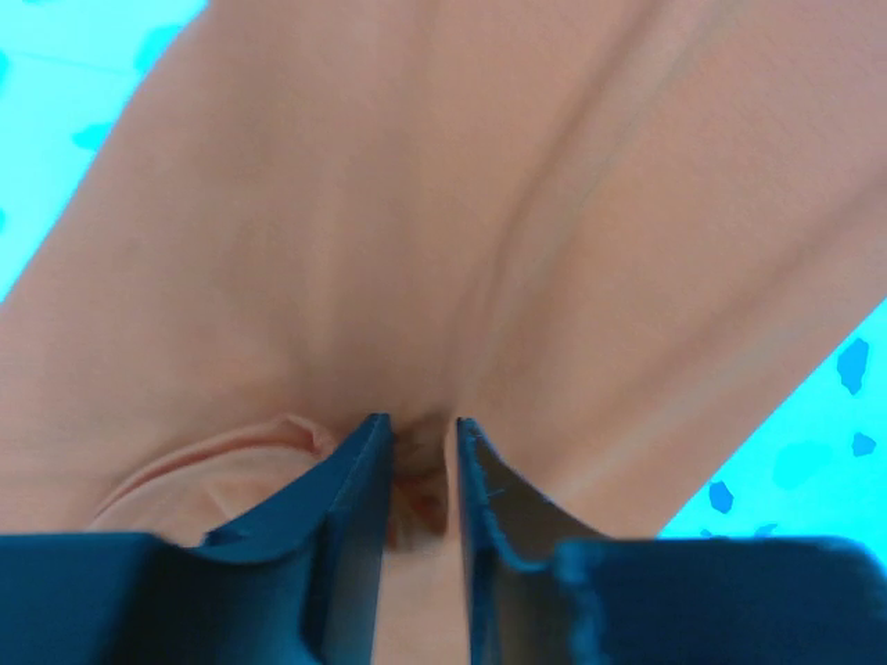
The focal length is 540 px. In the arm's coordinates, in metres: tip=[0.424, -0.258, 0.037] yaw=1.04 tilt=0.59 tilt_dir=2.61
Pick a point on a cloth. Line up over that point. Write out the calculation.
Cloth: at (586, 227)
Spot straight below the gripper: (424, 403)
Gap right in the picture ≈ 0.048 m
Gap up in the picture ≈ 0.053 m
Picture right, in the arm's axes = (cos(yaw), sin(yaw)) = (cos(1.04), sin(1.04)) = (0.506, 0.862)
Picture up, in the arm's axes = (-sin(yaw), cos(yaw)) = (-0.862, 0.506)
Move = gap right * picture right + gap up * picture up = 0.048 * (0.506, 0.862) + 0.053 * (-0.862, 0.506) = (-0.021, 0.068) m
New position = tip + move = (0.424, -0.258) + (-0.021, 0.068) = (0.403, -0.190) m
Length of the move = sqrt((-0.021)^2 + 0.068^2) = 0.071 m
Lined up before moving (within 0.02 m)? 0.071 >= 0.02, so no
